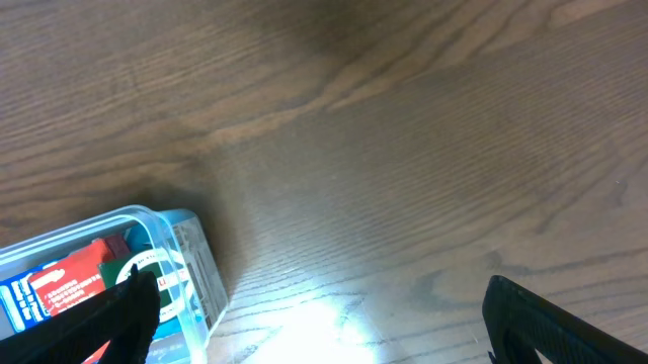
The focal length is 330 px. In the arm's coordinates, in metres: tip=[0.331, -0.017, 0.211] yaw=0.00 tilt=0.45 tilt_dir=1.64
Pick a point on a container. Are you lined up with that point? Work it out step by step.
Container: pixel (167, 229)
Spot straight below the gripper: (329, 220)
Gap right in the image ~ -0.123 m
Gap up in the image ~ 0.000 m
Image right, in the arm's axes = (cos(yaw), sin(yaw)) = (cos(0.00), sin(0.00)) = (1.000, 0.000)
Image up, in the arm's axes = (-sin(yaw), cos(yaw)) = (0.000, 1.000)
Move = gap right * image right + gap up * image up = -0.123 * (1.000, 0.000) + 0.000 * (0.000, 1.000) = (-0.123, 0.000) m
New position = tip + move = (0.331, -0.017) + (-0.123, 0.000) = (0.208, -0.017) m
Distance to move = sqrt((-0.123)**2 + 0.000**2) = 0.123 m
Lined up (within 0.02 m)? 0.123 >= 0.02, so no
